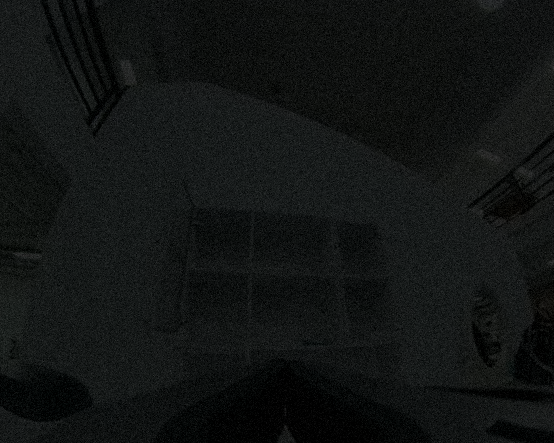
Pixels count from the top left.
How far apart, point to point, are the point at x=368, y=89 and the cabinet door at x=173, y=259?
18.3 ft.
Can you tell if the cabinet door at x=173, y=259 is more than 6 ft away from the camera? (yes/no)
No.
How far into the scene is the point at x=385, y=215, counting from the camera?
5.3 ft.
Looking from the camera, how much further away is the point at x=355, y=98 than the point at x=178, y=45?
5.4 ft.
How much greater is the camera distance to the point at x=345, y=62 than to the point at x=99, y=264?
10.2 ft.
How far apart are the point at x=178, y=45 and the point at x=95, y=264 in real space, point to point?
12.9 ft.
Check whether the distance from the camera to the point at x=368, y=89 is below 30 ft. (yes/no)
Yes.
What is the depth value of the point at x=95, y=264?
3.7 ft.
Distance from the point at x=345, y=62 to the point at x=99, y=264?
17.7 ft.
